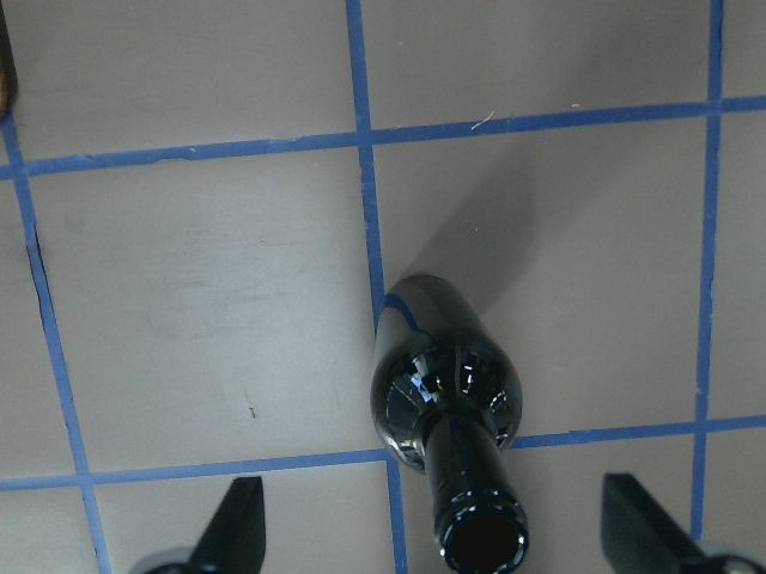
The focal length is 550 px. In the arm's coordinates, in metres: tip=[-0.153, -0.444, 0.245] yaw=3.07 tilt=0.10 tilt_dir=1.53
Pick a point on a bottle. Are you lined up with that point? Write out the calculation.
Bottle: at (445, 397)
Spot straight below the gripper: (413, 380)
Offset right in the image ≈ 0.012 m
Offset up in the image ≈ -0.004 m
Image right, in the arm's axes = (cos(yaw), sin(yaw)) = (cos(3.07), sin(3.07)) = (-0.997, 0.072)
Image up, in the arm's axes = (-sin(yaw), cos(yaw)) = (-0.072, -0.997)
Move = offset right × image right + offset up × image up = 0.012 × (-0.997, 0.072) + (-0.004) × (-0.072, -0.997) = (-0.012, 0.005) m
Target = tip + move = (-0.153, -0.444) + (-0.012, 0.005) = (-0.165, -0.439) m
Distance to move = √((-0.012)² + 0.005²) = 0.013 m
Lined up (within 0.02 m)? 0.013 < 0.02, so yes
